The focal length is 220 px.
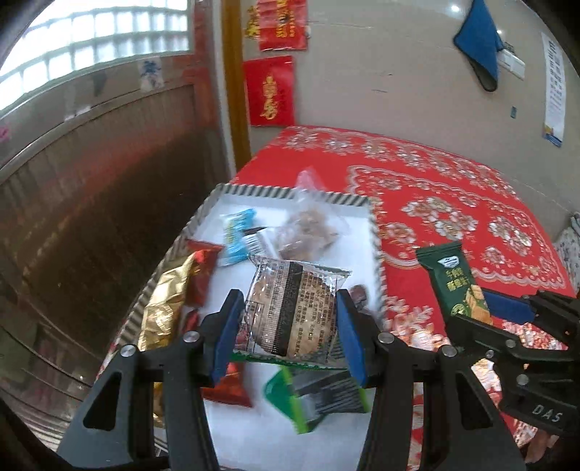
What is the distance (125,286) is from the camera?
39.6 cm

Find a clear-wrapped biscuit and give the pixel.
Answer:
[294,311]

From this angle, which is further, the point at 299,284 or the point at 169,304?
the point at 169,304

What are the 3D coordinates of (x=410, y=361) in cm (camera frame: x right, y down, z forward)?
(4.3, 4.2, 6.1)

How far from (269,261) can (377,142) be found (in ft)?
2.03

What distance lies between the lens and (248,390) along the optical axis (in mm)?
151

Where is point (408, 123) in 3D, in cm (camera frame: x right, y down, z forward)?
(40.4, -38.8, 59.1)

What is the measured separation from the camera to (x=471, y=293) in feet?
0.37

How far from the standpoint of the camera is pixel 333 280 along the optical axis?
0.384 ft

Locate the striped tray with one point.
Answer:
(290,192)

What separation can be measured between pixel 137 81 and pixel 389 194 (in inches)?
21.84

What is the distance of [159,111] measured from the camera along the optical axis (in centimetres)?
39.3

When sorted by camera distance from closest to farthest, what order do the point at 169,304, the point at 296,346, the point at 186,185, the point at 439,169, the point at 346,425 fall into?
the point at 296,346 → the point at 346,425 → the point at 169,304 → the point at 439,169 → the point at 186,185

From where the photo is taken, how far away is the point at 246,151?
0.79 metres

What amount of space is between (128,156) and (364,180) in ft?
1.59

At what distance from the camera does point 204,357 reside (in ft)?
0.22

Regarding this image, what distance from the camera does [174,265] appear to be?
0.20m

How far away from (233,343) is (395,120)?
77.6 cm

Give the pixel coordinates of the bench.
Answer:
(453, 203)

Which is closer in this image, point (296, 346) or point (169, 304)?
point (296, 346)
